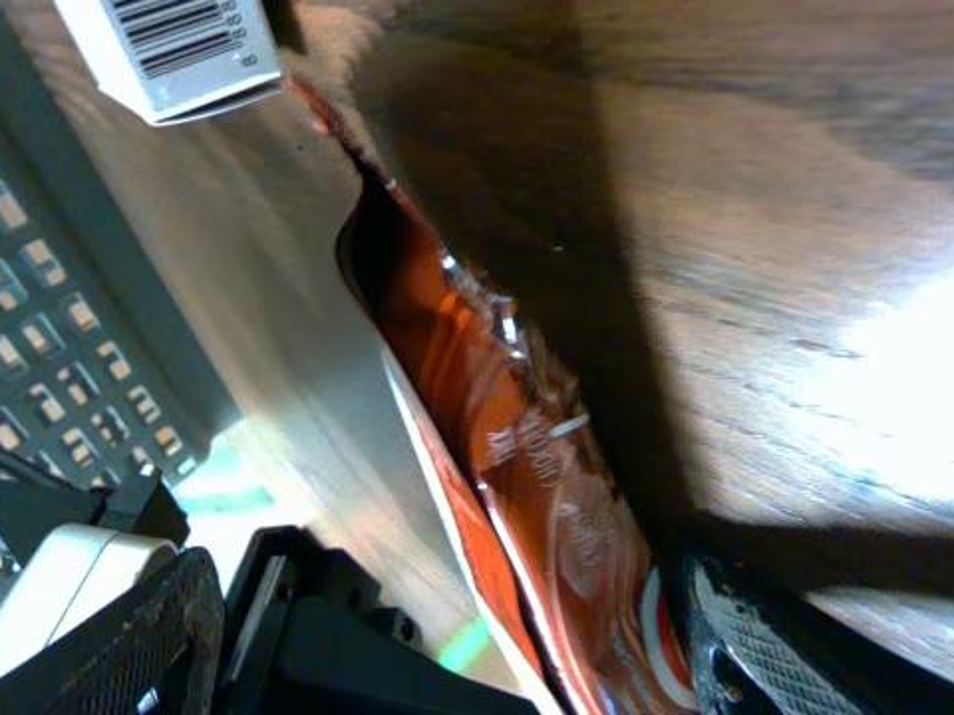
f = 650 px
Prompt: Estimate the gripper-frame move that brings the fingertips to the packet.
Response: right by 1.1 centimeters, up by 1.9 centimeters, back by 0.4 centimeters

